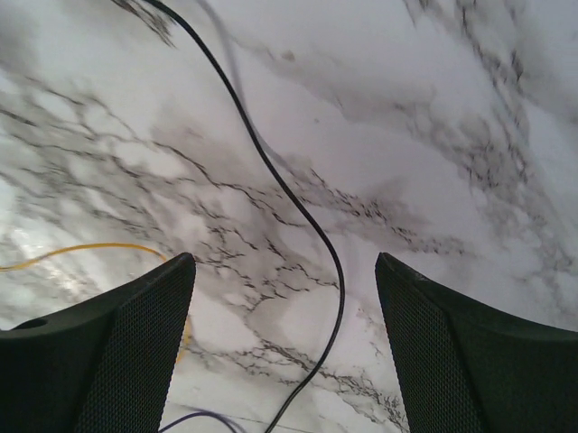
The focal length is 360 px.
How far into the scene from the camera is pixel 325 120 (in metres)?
0.180

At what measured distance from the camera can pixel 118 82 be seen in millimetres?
165

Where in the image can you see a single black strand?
[302, 211]

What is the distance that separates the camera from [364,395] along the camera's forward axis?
216 mm

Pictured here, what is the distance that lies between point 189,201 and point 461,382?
14.3 cm

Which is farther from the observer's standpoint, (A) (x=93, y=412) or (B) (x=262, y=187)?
(B) (x=262, y=187)

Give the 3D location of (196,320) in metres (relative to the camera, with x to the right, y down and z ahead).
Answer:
(-0.051, 0.056, 0.193)

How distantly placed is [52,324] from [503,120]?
21.7 cm

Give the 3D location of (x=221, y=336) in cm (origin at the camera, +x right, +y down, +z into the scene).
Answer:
(-3.8, 6.6, 19.7)

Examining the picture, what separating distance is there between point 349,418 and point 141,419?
158 millimetres

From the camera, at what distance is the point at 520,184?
0.658 ft

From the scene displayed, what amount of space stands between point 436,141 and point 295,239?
0.302 ft

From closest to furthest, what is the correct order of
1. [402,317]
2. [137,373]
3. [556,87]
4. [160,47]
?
[137,373], [402,317], [160,47], [556,87]

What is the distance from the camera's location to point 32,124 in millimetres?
164

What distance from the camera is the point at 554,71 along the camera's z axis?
189 mm

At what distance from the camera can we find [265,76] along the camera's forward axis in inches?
6.78

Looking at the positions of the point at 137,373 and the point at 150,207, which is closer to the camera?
the point at 137,373

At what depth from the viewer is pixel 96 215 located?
0.176 meters
